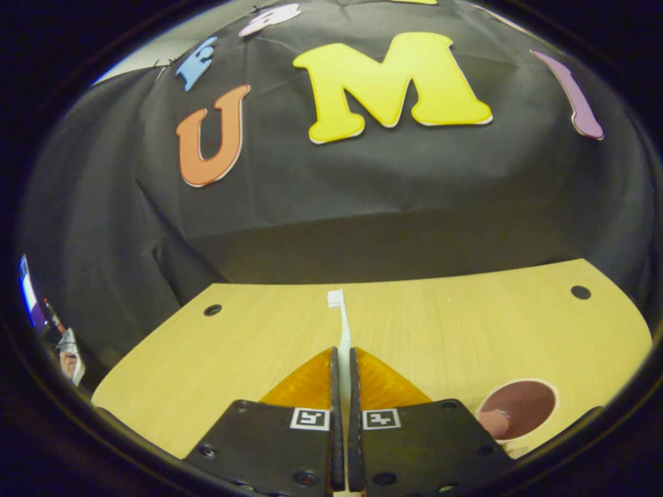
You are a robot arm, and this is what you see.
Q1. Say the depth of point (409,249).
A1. Around 44.1 cm.

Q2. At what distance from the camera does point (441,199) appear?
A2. Around 36.3 cm.

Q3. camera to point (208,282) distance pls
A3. Around 69.8 cm.

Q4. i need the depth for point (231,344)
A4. Around 37.2 cm.

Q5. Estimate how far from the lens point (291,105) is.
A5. Around 39.2 cm.

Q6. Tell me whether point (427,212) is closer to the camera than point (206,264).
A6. Yes.

